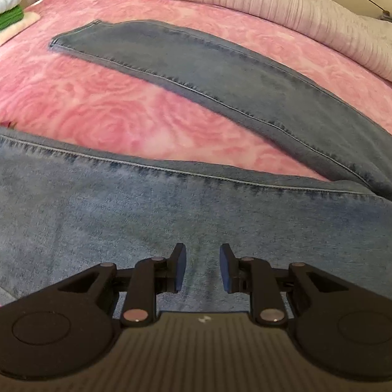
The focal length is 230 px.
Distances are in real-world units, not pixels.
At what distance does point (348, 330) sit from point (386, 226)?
0.25 metres

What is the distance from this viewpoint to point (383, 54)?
457 millimetres

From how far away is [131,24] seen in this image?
14.13 inches

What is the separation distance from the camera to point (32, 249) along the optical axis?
0.533 feet

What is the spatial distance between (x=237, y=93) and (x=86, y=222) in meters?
0.26

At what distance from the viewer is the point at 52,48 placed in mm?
312

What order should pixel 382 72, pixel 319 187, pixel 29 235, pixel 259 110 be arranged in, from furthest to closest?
pixel 382 72
pixel 259 110
pixel 319 187
pixel 29 235

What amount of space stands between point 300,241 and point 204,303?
103 mm

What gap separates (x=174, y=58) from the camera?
1.060ft

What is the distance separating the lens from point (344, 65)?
1.584 feet

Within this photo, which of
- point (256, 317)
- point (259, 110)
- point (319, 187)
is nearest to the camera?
point (256, 317)

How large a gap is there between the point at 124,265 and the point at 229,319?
0.438 ft

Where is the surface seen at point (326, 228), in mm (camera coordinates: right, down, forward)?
(129, 32, 202)

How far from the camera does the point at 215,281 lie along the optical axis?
0.573 feet

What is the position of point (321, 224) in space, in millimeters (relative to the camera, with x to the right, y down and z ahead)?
(124, 28, 204)

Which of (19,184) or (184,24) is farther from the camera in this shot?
(184,24)

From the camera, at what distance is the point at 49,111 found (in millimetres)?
240

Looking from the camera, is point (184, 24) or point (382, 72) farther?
point (382, 72)

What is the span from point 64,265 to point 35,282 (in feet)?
0.11

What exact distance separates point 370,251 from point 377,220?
43mm

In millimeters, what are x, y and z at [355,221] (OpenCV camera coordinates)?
(175, 28, 209)

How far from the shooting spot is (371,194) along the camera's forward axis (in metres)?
0.22
